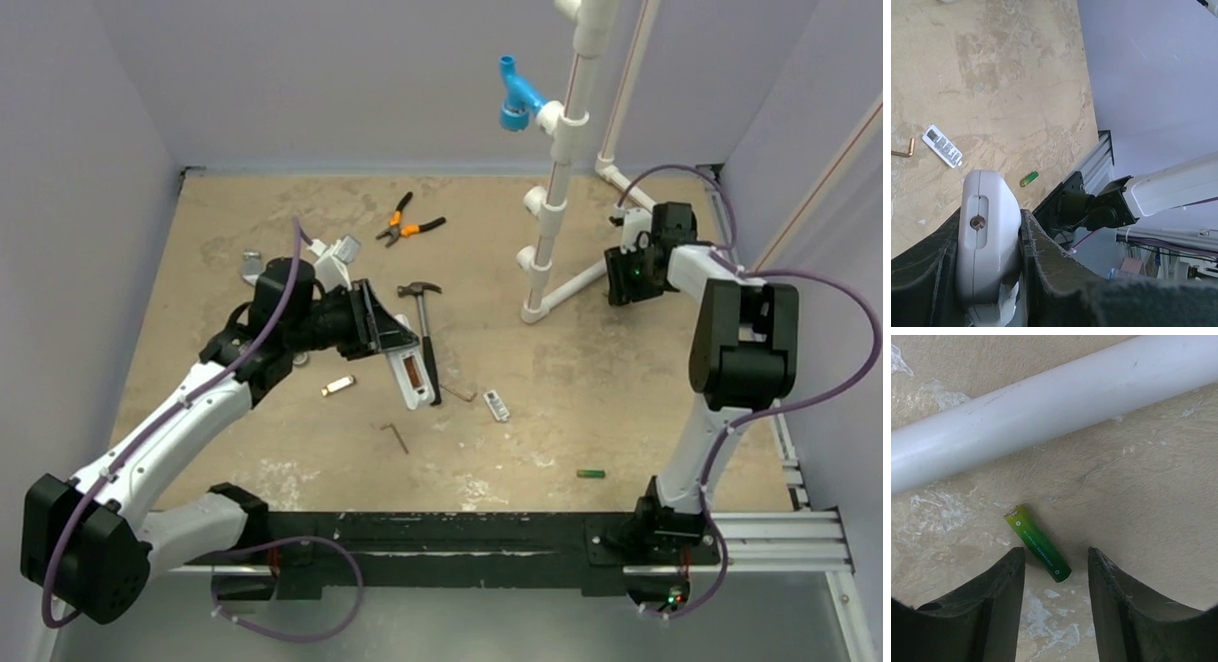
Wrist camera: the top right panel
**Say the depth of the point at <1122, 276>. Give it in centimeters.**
The depth is 89.5 cm.

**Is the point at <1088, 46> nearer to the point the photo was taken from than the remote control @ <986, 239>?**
no

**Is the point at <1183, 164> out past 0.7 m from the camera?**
no

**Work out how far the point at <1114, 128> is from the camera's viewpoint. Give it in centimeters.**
About 80.9 cm.

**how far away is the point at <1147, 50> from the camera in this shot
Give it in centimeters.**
Estimated at 69.8 cm.

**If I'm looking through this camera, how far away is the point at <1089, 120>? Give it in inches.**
Looks like 28.6 in.

